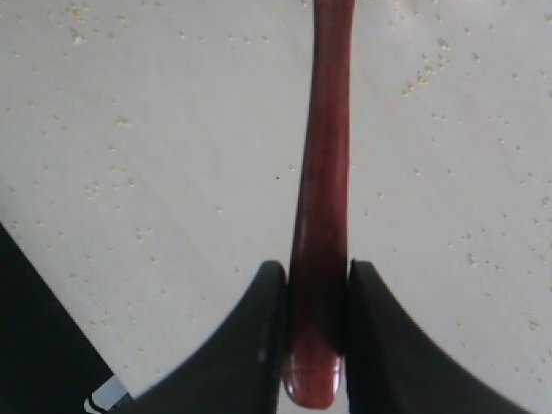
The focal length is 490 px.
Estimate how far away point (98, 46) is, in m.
0.246
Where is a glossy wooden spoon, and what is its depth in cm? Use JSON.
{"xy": [312, 372], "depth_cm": 10.2}
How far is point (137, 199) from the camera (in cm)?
26.4
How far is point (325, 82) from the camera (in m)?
0.112
